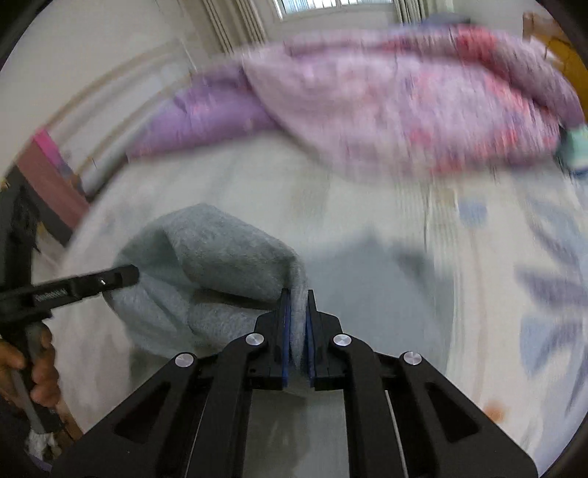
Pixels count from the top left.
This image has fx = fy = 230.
direct distance the pink quilt near <404, 110>–pixel <346, 226>	8.6 inches
sensor-to-pixel <270, 148> distance	18.0 inches
range to the pink quilt near <404, 110>	11.4 inches
direct distance pixel <251, 380>–pixel <293, 97>	18.9 inches
range to pixel <346, 226>	11.8 inches
pixel <337, 303> range from camera	9.2 inches
pixel <148, 168> z-depth	25.2 inches
pixel <152, 159> depth estimate	25.5 inches
